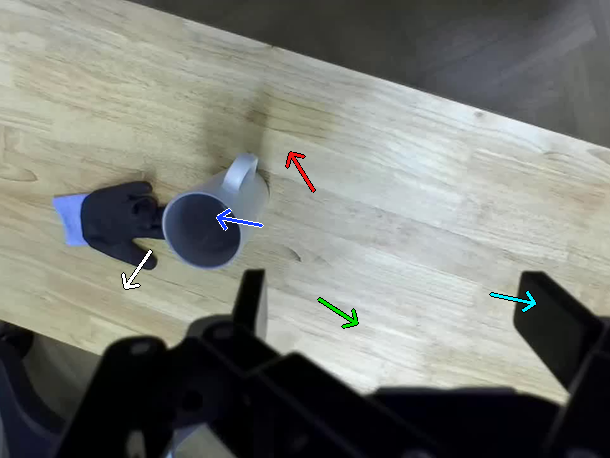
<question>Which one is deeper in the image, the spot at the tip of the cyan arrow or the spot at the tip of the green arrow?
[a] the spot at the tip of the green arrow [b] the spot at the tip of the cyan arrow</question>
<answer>[a]</answer>
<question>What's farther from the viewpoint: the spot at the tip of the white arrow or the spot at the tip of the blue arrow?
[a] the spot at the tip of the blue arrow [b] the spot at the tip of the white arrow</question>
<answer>[b]</answer>
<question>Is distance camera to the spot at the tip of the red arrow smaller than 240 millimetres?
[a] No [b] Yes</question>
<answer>[a]</answer>
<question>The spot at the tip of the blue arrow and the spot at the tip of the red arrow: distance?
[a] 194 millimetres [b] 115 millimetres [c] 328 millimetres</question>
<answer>[b]</answer>
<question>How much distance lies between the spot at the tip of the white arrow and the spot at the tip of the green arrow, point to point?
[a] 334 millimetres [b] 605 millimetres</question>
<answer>[a]</answer>
